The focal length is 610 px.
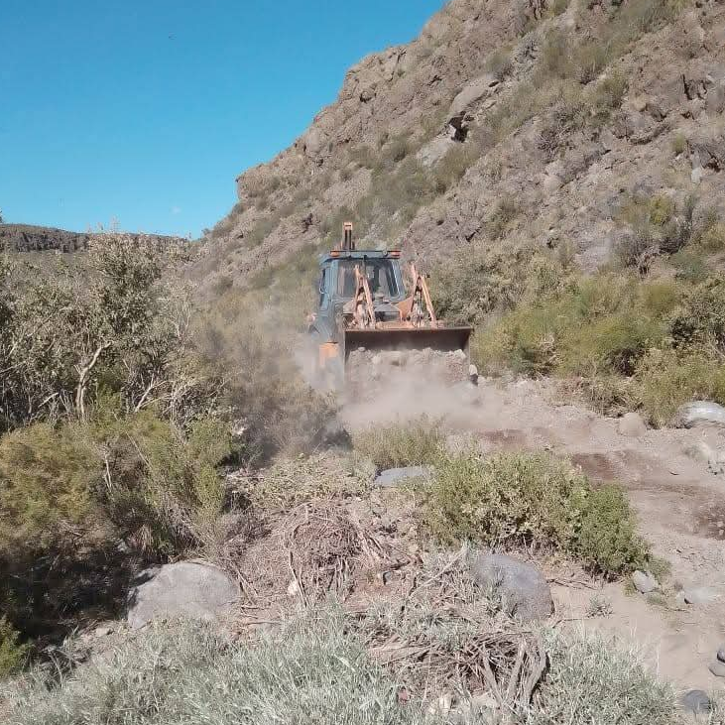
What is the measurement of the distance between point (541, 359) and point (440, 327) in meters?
1.98

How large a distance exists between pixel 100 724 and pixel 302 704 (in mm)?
1025

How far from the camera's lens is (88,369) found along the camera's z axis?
5.44 metres

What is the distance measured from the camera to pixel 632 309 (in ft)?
33.4

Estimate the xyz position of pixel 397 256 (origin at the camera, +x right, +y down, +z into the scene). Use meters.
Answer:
(0.62, -1.88, 10.84)

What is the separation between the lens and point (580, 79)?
17657mm

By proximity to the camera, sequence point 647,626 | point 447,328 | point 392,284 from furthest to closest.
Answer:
point 392,284
point 447,328
point 647,626

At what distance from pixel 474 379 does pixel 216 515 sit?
607cm

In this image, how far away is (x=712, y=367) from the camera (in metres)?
7.95

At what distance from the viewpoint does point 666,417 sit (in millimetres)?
7521

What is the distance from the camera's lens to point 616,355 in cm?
908

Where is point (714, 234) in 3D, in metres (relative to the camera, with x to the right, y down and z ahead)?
(6.25, -2.27, 10.83)

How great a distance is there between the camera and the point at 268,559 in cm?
455

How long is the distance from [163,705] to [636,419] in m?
6.44

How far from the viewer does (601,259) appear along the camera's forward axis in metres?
12.8

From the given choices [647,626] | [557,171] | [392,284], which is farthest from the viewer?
[557,171]

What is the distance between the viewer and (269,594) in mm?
4261

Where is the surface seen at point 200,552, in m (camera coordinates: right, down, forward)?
(-1.23, 1.45, 4.70)

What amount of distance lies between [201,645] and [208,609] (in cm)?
82

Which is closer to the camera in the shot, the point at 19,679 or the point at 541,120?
the point at 19,679

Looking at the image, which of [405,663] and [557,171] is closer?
[405,663]

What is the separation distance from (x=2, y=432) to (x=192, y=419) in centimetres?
181

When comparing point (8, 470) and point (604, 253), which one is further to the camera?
point (604, 253)
